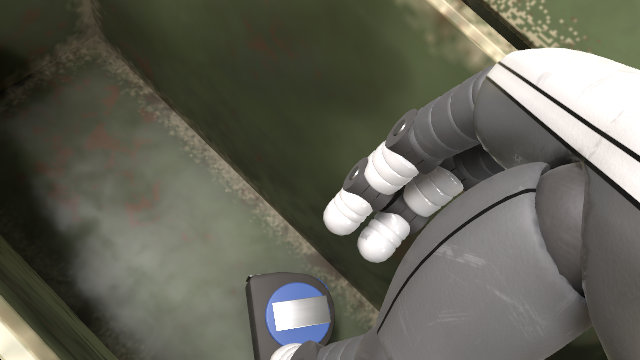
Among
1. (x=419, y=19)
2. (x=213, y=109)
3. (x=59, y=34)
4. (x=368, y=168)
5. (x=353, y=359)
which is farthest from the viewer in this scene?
(x=59, y=34)

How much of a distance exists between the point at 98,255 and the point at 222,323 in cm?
11.6

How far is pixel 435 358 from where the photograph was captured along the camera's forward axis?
0.297ft

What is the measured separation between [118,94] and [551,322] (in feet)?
1.564

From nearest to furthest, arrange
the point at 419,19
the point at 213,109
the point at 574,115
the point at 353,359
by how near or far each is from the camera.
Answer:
the point at 574,115 → the point at 353,359 → the point at 419,19 → the point at 213,109

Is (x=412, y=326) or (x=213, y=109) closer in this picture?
(x=412, y=326)

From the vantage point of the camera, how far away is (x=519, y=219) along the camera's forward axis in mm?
81

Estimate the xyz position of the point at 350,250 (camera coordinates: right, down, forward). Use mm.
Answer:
(24, 57, 422)

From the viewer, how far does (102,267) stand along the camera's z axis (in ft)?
1.408

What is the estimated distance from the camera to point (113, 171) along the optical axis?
46.1cm

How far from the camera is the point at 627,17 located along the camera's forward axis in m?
0.179

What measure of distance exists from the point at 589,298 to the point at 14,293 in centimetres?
16.2

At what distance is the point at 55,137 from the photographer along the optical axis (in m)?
0.460

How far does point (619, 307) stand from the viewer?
65mm

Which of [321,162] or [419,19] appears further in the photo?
[321,162]

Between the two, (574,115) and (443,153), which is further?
(443,153)

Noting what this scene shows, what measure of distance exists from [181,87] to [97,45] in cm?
12.5

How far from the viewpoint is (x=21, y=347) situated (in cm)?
12.9

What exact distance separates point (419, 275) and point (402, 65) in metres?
0.168

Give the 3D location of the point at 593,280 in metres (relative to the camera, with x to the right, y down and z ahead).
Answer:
(0.037, 0.014, 0.071)

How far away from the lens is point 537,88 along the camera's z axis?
0.103 meters

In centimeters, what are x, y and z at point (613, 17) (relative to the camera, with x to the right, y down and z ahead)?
(10.1, -5.6, 18.1)

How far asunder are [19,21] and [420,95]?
1.129 feet
